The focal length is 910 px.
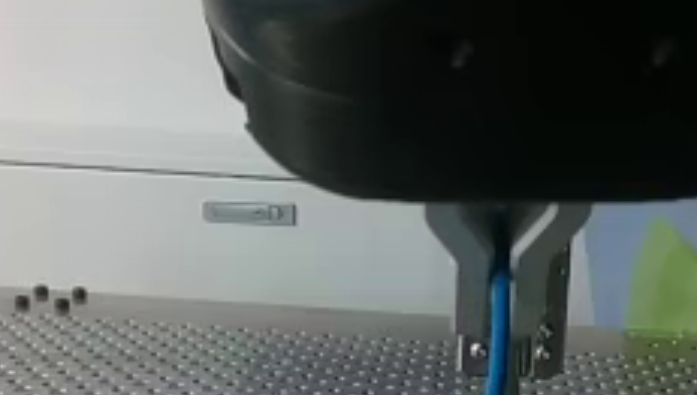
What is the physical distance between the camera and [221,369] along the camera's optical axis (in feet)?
1.846

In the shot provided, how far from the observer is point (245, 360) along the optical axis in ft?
1.890

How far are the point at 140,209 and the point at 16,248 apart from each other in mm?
176

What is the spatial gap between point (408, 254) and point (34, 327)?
577 mm

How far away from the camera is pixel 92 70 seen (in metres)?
1.446

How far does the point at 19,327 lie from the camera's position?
634 millimetres

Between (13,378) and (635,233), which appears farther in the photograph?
(635,233)

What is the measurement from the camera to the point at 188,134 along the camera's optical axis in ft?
4.590

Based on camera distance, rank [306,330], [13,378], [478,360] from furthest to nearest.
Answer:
[306,330] → [13,378] → [478,360]

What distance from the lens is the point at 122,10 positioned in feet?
4.681

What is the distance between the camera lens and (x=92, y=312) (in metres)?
0.669

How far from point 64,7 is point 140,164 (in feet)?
1.255

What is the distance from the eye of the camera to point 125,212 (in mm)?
1189

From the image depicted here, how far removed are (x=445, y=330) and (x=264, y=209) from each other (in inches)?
21.54

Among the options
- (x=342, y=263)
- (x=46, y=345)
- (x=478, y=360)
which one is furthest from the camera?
(x=342, y=263)

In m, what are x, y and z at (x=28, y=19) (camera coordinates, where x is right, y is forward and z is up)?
(-0.473, 1.448, 0.262)

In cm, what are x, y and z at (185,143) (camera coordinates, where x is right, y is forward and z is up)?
(-22.3, 129.8, 7.3)

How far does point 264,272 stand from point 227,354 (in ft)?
1.915

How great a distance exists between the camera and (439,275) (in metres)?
1.132

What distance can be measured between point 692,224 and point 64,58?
3.144 ft

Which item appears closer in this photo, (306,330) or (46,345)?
(46,345)

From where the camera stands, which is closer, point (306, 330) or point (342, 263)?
point (306, 330)

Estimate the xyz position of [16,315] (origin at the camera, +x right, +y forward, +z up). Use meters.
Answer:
(-0.231, 0.660, -0.083)
